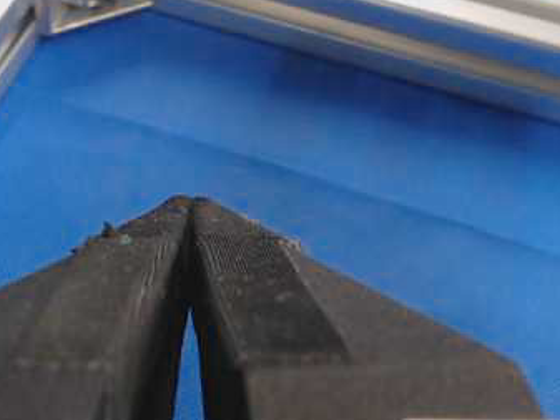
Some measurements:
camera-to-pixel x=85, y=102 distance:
30.7 centimetres
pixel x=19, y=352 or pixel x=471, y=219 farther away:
pixel x=471, y=219
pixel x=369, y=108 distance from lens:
31.6 centimetres
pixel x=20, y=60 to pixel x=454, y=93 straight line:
13.0 centimetres
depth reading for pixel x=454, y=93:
32.2 centimetres
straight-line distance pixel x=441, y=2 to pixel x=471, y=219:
6.3 centimetres
